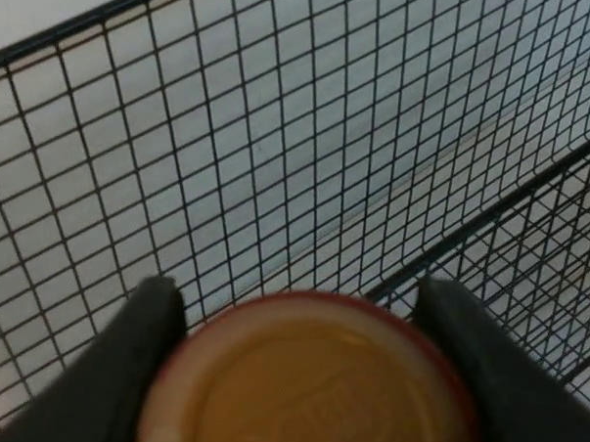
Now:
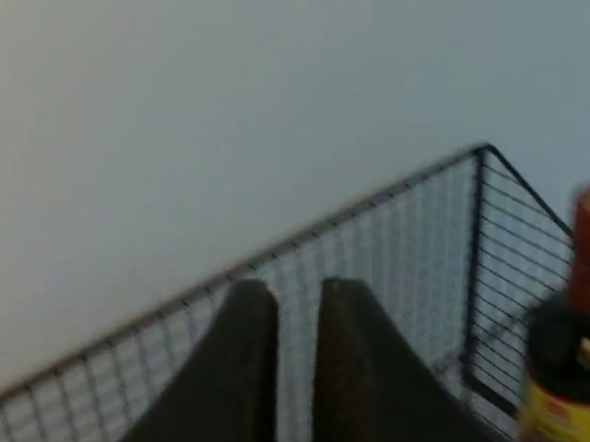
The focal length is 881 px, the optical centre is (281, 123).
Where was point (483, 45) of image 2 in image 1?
out of view
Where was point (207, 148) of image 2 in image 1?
out of view
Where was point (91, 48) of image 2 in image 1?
out of view
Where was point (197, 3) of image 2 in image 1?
out of view
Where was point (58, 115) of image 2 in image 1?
out of view
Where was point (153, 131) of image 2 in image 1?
out of view
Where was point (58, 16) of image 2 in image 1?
out of view
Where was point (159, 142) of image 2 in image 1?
out of view
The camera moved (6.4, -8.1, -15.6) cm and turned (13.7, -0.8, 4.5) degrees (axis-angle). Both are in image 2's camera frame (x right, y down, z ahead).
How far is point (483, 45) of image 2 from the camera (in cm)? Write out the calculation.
In image 1: out of view, so can't triangulate
Depth by eye ≈ 59.2 cm
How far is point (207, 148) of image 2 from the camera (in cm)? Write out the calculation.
In image 1: out of view, so can't triangulate
Depth by eye ≈ 46.7 cm
